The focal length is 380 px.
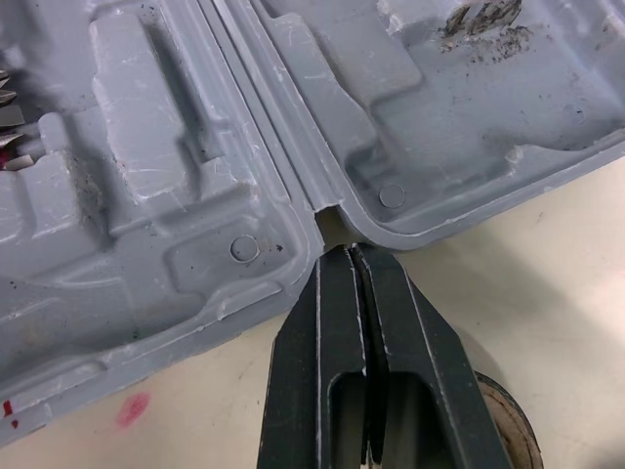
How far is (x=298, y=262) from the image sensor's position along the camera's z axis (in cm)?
9.2

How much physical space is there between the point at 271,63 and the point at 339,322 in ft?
0.256

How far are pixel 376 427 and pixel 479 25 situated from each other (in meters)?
0.138

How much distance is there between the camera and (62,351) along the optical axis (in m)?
0.095

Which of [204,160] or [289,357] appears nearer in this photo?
[289,357]

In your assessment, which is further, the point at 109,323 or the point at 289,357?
the point at 109,323

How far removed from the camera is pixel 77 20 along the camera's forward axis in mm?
121

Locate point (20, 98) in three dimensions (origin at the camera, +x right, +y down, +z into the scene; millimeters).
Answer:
(-88, -42, 113)

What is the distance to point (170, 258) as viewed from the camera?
10.5 cm

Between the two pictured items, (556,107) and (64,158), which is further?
(556,107)

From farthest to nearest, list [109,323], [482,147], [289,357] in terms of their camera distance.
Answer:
[482,147]
[109,323]
[289,357]

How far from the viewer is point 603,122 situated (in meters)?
0.126

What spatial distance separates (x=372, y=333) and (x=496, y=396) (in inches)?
2.16

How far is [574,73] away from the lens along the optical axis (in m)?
0.132

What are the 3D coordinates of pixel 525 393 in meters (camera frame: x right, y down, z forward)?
(0.057, 0.042, 0.100)

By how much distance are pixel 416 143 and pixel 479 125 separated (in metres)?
0.023

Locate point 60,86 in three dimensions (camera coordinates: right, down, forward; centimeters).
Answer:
(-7.7, -4.6, 11.5)

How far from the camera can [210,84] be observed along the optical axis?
108 millimetres

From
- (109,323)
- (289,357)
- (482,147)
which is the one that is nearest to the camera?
(289,357)

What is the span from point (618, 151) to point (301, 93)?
0.093 metres

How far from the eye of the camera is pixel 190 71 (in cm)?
11.0

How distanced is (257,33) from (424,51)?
58 mm

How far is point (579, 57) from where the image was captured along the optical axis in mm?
133
